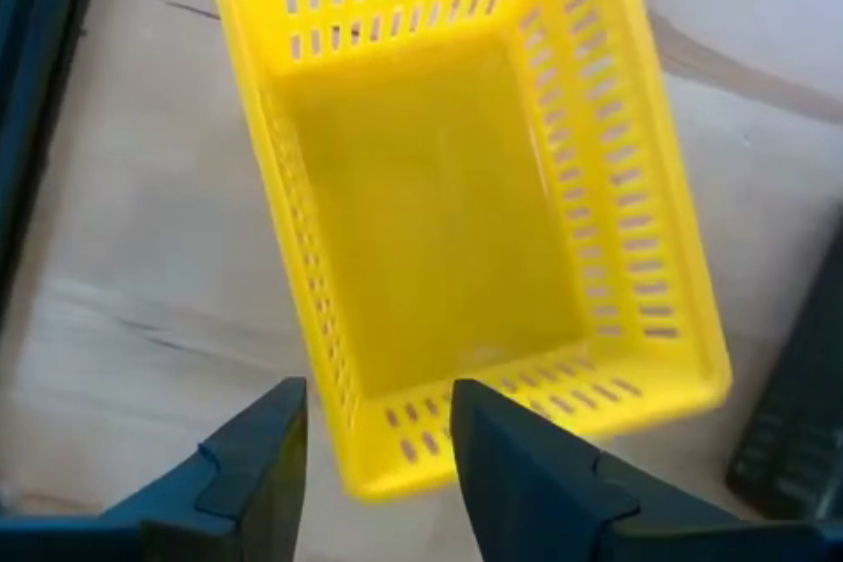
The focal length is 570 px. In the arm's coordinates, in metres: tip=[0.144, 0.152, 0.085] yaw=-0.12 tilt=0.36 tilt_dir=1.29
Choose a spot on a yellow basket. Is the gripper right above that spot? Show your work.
Yellow basket: pixel (466, 224)
Spot straight below the gripper: (352, 362)
Gap right in the image ~ 0.043 m
Gap up in the image ~ 0.051 m
Image right, in the arm's axes = (cos(yaw), sin(yaw)) = (cos(-0.12), sin(-0.12)) = (0.993, -0.120)
Image up, in the arm's axes = (-sin(yaw), cos(yaw)) = (0.120, 0.993)
Move = gap right * image right + gap up * image up = 0.043 * (0.993, -0.120) + 0.051 * (0.120, 0.993) = (0.049, 0.045) m
Goal = tip + move = (0.144, 0.152) + (0.049, 0.045) = (0.193, 0.197) m
Distance to move = sqrt(0.049**2 + 0.045**2) = 0.067 m
Lined up (within 0.02 m)? 0.067 >= 0.02, so no
